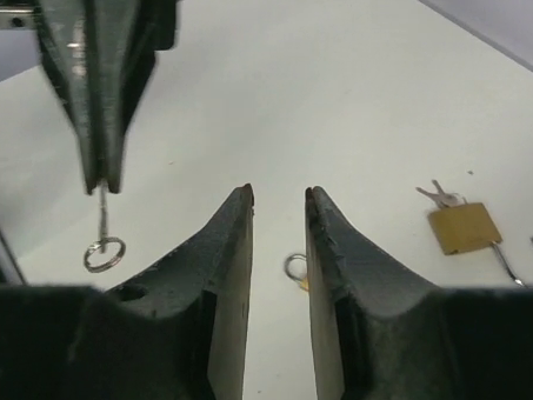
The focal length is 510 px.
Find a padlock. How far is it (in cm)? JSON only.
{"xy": [464, 227], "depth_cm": 56.3}
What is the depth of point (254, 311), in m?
0.52
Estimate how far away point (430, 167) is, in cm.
63.2
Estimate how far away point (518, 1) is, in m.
0.74
